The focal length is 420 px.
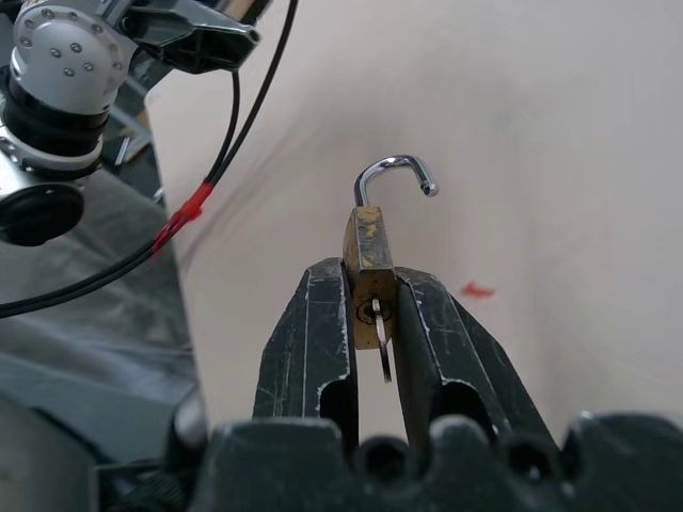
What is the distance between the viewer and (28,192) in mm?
268

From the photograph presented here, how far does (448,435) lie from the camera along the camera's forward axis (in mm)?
56

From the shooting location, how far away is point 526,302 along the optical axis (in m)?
0.18

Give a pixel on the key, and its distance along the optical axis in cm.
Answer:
(380, 333), 9.0 cm

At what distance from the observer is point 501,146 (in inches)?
8.62

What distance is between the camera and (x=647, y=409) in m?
0.14

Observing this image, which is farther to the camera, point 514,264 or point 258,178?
point 258,178

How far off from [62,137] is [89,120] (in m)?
0.02

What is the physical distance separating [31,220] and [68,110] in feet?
0.26

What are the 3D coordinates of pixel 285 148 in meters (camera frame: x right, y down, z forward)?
(-0.039, -0.082, 0.325)

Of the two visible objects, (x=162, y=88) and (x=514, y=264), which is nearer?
(x=514, y=264)

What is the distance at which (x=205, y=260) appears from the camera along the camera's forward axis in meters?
0.31

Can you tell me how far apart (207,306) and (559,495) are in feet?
0.86

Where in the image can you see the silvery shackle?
[392,163]

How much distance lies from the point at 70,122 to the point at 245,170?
12.3cm

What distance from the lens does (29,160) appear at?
26.4cm

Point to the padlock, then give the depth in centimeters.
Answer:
(366, 257), 9.2 centimeters

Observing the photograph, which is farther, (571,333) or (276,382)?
(571,333)

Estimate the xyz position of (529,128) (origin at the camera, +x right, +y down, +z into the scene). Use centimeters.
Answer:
(9.9, -6.5, 21.4)

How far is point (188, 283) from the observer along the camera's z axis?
0.31 m
